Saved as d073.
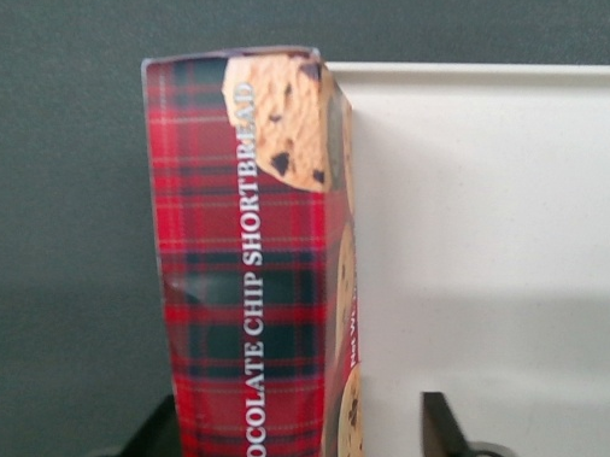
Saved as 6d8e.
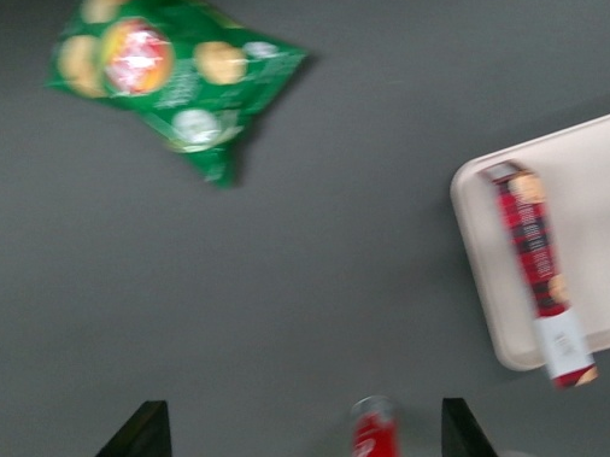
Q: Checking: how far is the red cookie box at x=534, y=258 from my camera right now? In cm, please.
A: 40.9 cm
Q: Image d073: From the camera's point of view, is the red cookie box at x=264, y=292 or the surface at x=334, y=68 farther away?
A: the surface at x=334, y=68
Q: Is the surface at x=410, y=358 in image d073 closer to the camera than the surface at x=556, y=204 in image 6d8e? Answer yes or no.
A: yes
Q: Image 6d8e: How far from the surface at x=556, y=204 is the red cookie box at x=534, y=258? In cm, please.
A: 10.7 cm
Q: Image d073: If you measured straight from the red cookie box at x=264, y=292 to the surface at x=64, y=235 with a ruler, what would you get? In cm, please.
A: 13.5 cm
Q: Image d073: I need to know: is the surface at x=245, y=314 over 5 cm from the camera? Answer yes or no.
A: yes
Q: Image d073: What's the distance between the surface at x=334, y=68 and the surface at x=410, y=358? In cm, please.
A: 12.1 cm
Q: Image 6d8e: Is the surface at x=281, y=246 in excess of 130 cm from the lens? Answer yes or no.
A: no
